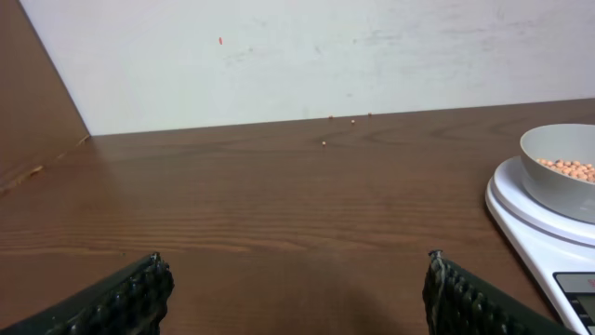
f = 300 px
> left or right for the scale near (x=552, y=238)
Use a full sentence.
To line up with the scale near (x=552, y=238), the gripper must shift right.
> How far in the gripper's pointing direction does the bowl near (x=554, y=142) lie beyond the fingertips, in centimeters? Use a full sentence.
Looking down the gripper's axis, the fingertips are behind the bowl near (x=554, y=142) by 22.8 cm.
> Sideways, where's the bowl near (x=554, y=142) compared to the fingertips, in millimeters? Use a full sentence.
The side offset from the fingertips to the bowl near (x=554, y=142) works out to 272 mm to the right.
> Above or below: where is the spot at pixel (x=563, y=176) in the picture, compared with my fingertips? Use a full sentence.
The spot at pixel (x=563, y=176) appears above the fingertips in the picture.
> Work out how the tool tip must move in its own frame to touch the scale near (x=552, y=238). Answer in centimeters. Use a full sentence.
In gripper coordinates, the offset from the fingertips to the scale near (x=552, y=238) is 22.4 cm to the right, 10.0 cm down and 13.9 cm forward.
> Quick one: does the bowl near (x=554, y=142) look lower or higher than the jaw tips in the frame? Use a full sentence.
In the frame, the bowl near (x=554, y=142) appears higher than the jaw tips.
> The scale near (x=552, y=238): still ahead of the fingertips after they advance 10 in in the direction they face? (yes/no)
no
